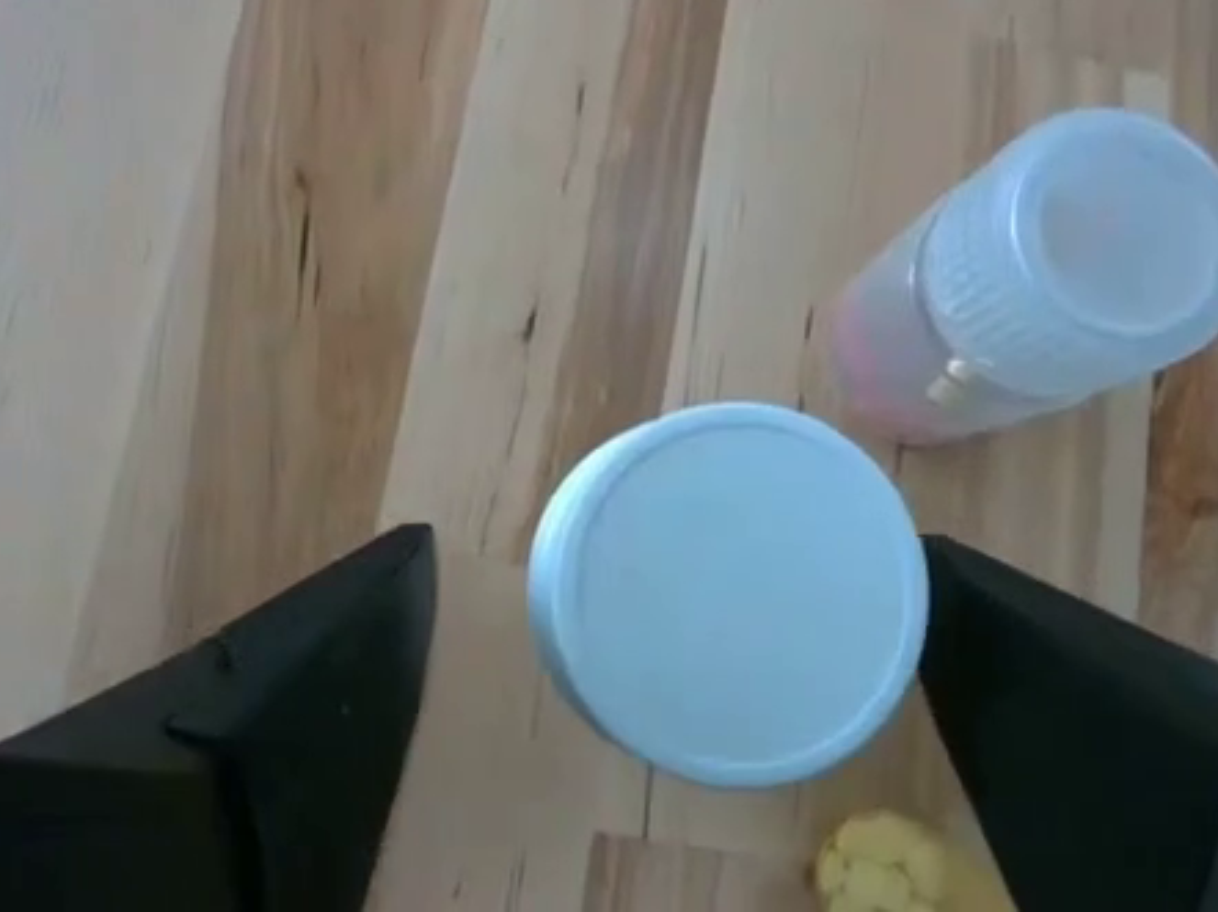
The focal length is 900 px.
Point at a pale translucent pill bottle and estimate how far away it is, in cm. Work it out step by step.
Pixel: (1056, 282)
Edges: (986, 166), (1083, 397)
Span in pixels = √((1083 − 986)² + (397 − 166)²) = 251 px
Physical span ≈ 3.1 cm
Distance = focal length × physical span ÷ span in pixels = 900 × 3.1 ÷ 251 = 11.1 cm
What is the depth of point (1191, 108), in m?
0.17
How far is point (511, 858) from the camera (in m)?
0.14
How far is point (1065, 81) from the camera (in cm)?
17.1
